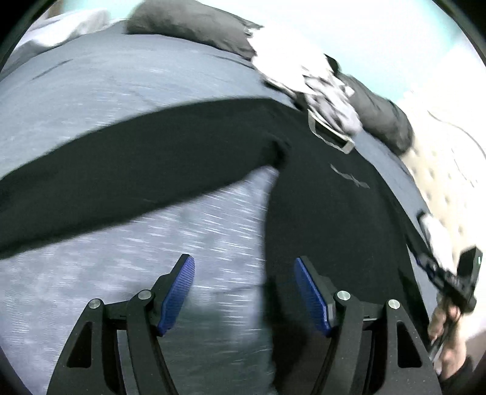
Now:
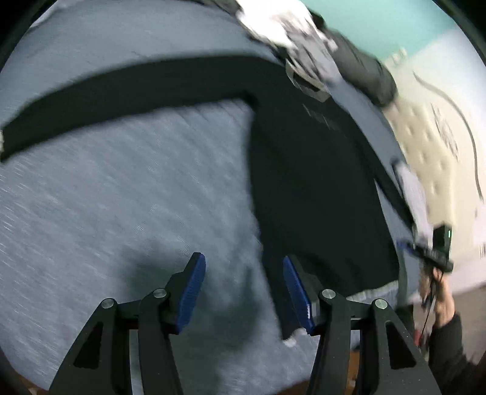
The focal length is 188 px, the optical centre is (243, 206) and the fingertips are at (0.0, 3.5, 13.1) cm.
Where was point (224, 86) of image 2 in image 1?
[240, 135]
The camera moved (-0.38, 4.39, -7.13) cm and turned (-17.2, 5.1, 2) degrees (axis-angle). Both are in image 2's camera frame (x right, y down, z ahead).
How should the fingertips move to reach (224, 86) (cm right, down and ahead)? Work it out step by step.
Same point in image 1: (240, 135)
Lens distortion: too large to triangulate
Depth ≈ 25.2 cm
Right of the camera ≈ -3.1 cm
Down from the camera ≈ -19.0 cm
From the fingertips = (right, down, depth) − fingertips = (-3.1, -19.0, 25.2) − (0.0, 3.5, 13.1) = (-3.1, -22.5, 12.1) cm
Between the fingers? no
